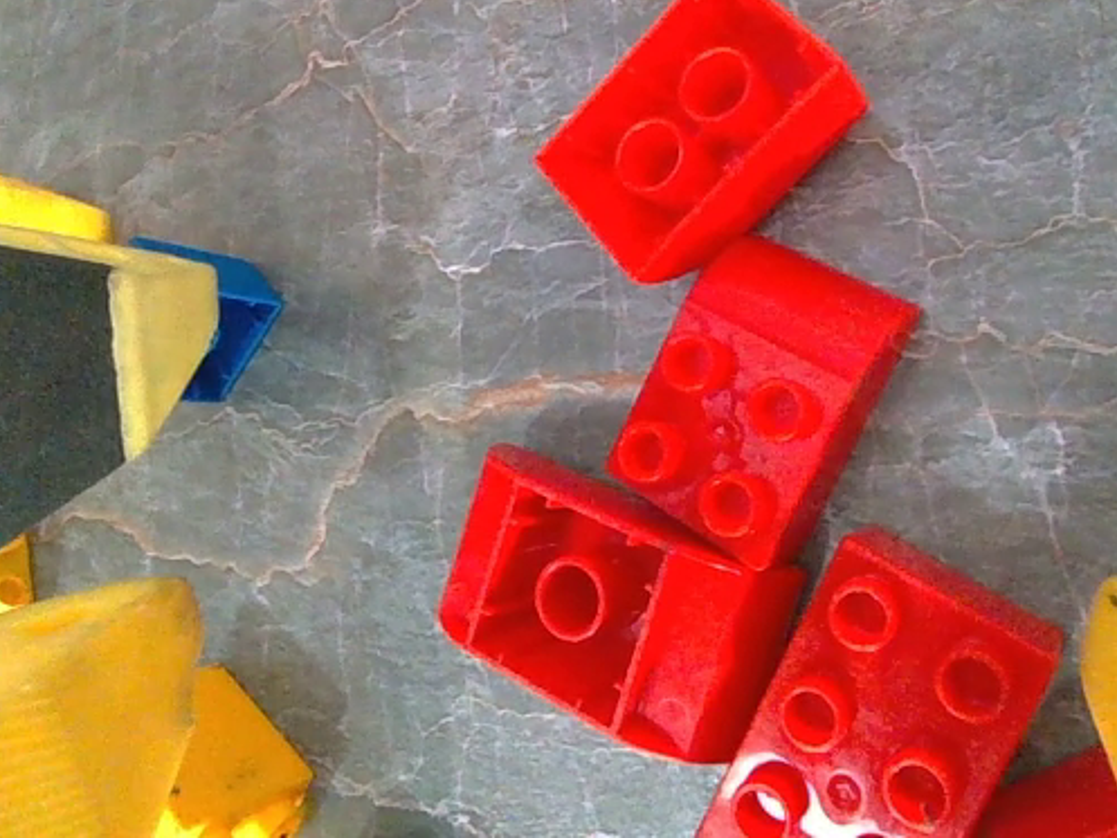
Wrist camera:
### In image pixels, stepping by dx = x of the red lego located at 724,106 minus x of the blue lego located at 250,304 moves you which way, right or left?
Right.

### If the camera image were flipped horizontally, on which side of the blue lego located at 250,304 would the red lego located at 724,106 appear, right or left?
Left.

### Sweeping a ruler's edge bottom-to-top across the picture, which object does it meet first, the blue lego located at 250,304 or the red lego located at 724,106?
The blue lego.

